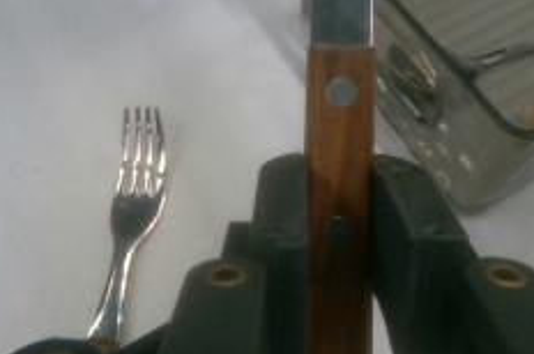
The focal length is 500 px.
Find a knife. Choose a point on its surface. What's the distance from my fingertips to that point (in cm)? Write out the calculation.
Where the fingertips would meet: pixel (333, 190), depth ~ 11.2 cm
Knife: pixel (337, 150), depth ~ 8.5 cm
Ahead = object depth - fingertip depth = 8.5 - 11.2 = -2.7 cm
Right of the fingertips ~ -0.2 cm
Down from the fingertips ~ -0.8 cm
Straight-line distance = sqrt(ahead**2 + right**2 + down**2) = sqrt((-2.7)**2 + (-0.2)**2 + (-0.8)**2) = 2.8 cm
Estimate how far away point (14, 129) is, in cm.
25.7
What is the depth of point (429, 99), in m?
0.193
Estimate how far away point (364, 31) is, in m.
0.086
